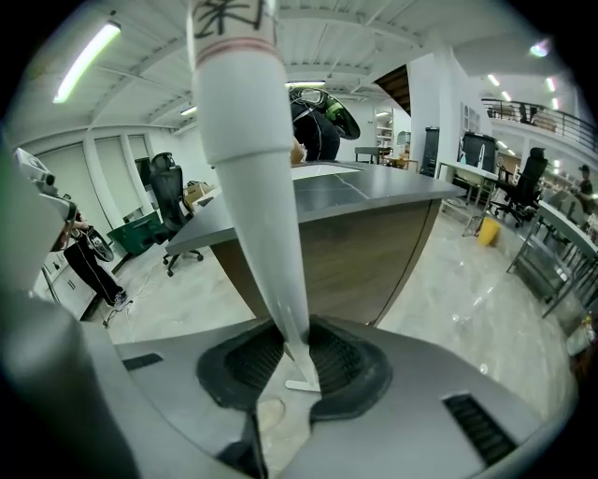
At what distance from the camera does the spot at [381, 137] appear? Around 3.63 meters
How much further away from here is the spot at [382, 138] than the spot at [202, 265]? Around 2.34 meters
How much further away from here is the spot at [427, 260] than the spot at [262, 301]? Around 0.70 meters
